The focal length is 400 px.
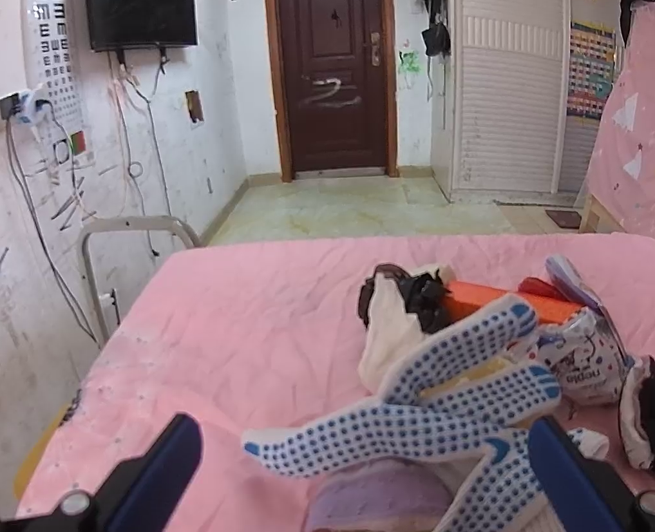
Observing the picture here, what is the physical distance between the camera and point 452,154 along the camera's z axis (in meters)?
2.358

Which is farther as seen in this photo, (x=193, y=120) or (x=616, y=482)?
(x=193, y=120)

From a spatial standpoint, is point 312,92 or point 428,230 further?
point 312,92

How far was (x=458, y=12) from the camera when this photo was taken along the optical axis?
6.168 feet

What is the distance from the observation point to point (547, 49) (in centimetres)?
191.7

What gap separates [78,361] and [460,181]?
2.319 m

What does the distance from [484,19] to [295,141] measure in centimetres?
165.5

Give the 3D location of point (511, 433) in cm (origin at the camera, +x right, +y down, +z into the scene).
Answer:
(7.6, 6.8, 14.1)

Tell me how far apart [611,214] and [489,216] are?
2.643 feet

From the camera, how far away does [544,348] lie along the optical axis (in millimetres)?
173

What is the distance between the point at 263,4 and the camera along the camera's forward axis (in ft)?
7.953

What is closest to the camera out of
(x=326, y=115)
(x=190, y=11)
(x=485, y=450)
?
(x=485, y=450)

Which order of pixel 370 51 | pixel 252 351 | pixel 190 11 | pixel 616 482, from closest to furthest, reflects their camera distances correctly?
pixel 616 482 → pixel 252 351 → pixel 190 11 → pixel 370 51

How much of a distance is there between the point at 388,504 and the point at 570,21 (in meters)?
2.814

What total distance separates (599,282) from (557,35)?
2433 mm

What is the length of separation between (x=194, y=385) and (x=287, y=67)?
2.945 m

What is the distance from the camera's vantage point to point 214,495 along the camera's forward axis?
0.541ft

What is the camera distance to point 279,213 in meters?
2.548

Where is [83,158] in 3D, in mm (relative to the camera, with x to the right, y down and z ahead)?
(-821, -383, 1119)

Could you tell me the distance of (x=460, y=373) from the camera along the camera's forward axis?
16.7 centimetres

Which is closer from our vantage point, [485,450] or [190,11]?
[485,450]

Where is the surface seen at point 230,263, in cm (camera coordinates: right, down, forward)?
(-9.3, -0.4, 37.7)

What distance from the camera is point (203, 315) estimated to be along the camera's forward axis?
0.303 metres
